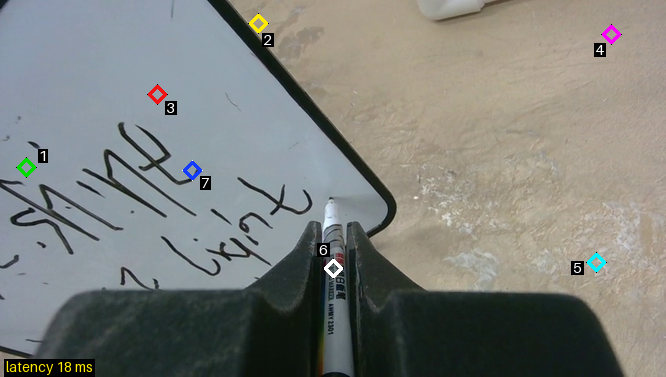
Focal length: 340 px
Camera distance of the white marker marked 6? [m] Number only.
0.117
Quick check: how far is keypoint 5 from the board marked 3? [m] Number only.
0.242
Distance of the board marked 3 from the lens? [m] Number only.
0.154
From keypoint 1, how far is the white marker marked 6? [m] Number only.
0.162
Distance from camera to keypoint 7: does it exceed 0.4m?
No
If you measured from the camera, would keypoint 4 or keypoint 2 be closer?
keypoint 4
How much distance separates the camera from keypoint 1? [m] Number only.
0.163
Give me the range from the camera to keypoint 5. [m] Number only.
0.187
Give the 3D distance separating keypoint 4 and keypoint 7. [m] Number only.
0.275
